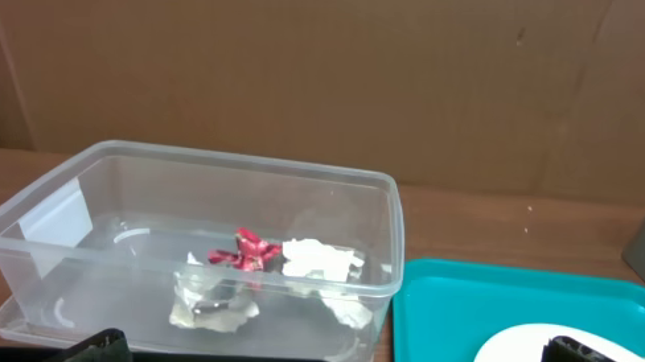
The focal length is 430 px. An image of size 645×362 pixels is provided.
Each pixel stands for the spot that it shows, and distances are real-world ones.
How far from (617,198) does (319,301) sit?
0.59 metres

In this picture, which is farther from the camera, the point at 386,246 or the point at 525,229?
the point at 525,229

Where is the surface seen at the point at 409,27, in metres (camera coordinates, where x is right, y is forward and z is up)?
(0.112, 0.557, 0.197)

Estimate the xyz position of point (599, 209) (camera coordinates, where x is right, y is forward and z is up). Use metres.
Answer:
(0.425, 0.638, -0.044)

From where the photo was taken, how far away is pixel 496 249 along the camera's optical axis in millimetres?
525

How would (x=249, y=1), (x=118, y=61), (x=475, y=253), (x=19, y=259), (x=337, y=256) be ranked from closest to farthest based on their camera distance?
(x=19, y=259) < (x=337, y=256) < (x=475, y=253) < (x=249, y=1) < (x=118, y=61)

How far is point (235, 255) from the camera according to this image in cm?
38.8

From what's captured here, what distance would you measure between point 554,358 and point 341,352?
255 millimetres

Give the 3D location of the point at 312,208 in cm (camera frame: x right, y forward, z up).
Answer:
(-1.0, 46.6, -3.0)

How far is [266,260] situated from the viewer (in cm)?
43.3

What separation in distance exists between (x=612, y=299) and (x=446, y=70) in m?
0.34

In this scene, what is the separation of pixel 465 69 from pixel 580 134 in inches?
7.91

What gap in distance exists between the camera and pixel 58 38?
60.6cm

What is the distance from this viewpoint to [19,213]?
35.0 centimetres

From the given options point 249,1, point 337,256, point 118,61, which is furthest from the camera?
point 118,61

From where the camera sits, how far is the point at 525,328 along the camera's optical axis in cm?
37.0

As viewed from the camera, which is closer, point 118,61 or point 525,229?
point 525,229

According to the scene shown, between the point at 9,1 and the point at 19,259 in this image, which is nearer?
the point at 19,259

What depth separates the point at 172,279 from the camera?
0.31m

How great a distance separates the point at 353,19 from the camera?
1.831 ft

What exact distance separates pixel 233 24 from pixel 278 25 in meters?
0.06

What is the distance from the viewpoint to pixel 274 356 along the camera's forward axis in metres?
0.33

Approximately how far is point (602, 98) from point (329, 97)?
0.38m
